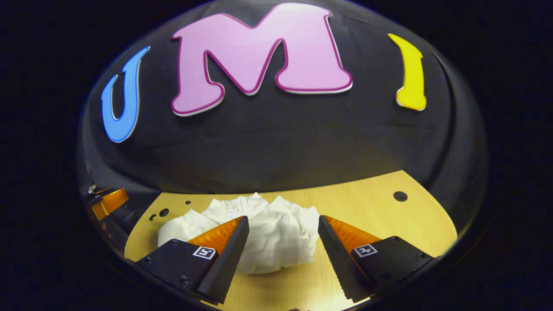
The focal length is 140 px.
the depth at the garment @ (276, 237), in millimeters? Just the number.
273
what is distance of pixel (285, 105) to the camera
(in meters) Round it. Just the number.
0.25
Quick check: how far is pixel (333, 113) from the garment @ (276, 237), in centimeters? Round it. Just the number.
34
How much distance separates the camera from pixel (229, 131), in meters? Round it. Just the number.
0.28
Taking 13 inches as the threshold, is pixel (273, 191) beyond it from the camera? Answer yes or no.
Yes.
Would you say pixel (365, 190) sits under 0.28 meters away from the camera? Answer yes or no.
No.
